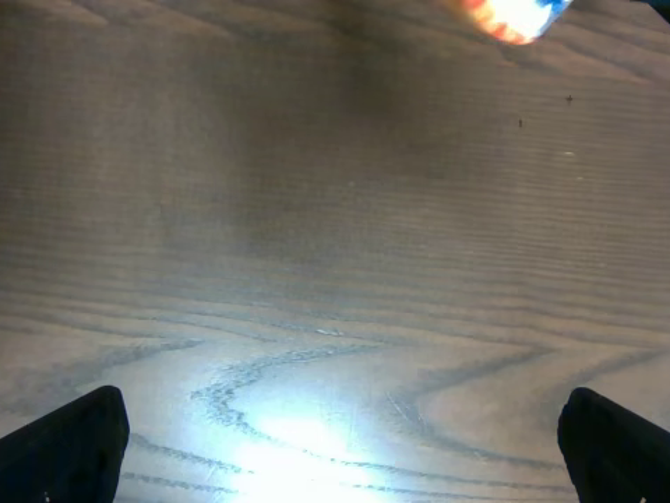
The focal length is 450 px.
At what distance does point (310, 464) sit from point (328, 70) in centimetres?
24.1

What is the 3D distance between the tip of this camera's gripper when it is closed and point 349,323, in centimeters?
18.4

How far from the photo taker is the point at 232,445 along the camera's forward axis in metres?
0.271

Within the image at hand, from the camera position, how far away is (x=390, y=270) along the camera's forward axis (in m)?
0.282

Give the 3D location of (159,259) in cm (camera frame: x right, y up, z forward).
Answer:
(-10.2, -0.4, 26.7)

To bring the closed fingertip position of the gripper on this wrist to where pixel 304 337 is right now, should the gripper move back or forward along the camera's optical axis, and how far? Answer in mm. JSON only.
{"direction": "forward", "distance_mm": 181}

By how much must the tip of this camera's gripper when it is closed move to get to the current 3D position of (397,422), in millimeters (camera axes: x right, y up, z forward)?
(38, -73, 187)

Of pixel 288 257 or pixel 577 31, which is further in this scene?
pixel 577 31

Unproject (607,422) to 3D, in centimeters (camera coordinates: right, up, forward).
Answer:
(4.8, -3.0, 7.8)

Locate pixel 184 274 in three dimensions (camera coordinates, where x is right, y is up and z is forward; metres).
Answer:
(-0.088, -0.014, 0.268)

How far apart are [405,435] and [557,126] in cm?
22.3

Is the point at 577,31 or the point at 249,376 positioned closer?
the point at 249,376

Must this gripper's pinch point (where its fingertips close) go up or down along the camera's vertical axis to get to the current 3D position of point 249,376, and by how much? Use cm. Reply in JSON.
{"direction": "down", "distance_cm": 4.1}

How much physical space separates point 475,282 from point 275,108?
0.541 ft

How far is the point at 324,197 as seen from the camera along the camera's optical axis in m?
0.278

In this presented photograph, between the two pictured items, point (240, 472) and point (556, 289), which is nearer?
point (240, 472)

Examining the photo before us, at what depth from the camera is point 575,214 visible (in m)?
0.296

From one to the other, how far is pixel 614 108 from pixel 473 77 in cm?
10.1

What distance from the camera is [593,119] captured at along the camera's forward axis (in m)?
0.297

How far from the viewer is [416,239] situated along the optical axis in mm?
284

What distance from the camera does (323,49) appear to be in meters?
0.278

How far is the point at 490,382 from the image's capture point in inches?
11.37

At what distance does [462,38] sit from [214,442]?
0.294m

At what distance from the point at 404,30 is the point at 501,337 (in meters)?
0.205

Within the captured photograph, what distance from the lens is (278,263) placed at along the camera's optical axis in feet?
0.900
